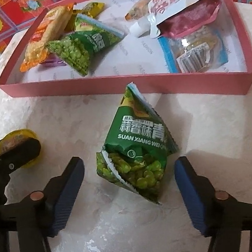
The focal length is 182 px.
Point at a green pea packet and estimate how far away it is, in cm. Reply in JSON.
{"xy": [137, 148], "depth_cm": 10.2}
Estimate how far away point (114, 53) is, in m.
0.190
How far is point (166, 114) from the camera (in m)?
0.144
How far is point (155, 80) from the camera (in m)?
0.133
